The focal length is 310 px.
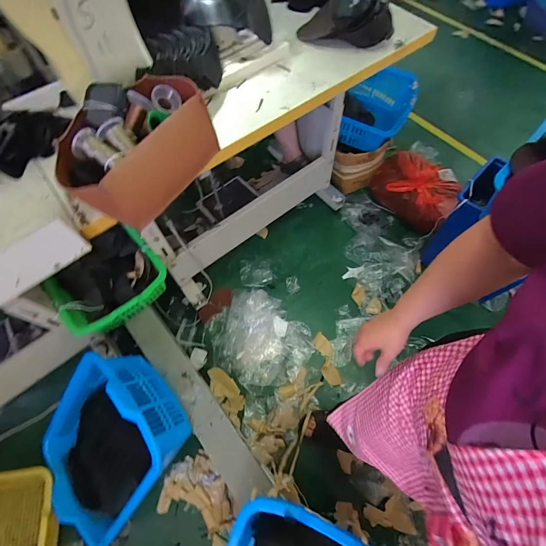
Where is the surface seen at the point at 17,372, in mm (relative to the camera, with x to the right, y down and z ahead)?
(-917, 357, 1127)

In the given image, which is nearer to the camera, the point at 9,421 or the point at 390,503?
the point at 390,503

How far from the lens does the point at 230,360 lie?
4.125 ft

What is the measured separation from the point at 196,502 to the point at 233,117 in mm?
1200

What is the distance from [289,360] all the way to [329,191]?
29.93 inches

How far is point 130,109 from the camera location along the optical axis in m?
0.668

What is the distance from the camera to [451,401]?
0.906ft

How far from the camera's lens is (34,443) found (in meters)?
1.202

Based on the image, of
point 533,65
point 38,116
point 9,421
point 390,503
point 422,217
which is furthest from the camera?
point 533,65

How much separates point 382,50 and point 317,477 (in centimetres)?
161.8

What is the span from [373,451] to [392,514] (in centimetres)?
61.3

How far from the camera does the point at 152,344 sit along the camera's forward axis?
102.5 centimetres

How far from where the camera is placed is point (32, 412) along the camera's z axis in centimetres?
120.0

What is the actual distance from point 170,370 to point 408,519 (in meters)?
0.907

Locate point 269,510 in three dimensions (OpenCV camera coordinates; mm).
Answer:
(-8, 538, 713)

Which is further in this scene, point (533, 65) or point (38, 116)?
point (533, 65)

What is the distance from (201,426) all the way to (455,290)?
32.13 inches

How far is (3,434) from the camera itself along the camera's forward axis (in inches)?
45.19

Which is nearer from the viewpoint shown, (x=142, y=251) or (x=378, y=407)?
(x=378, y=407)

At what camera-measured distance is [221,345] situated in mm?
1280

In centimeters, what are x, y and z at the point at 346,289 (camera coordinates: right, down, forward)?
(32.1, 7.3, 136.7)

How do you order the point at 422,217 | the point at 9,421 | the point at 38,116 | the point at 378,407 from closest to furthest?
the point at 378,407, the point at 38,116, the point at 9,421, the point at 422,217

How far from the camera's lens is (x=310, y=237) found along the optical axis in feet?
4.824
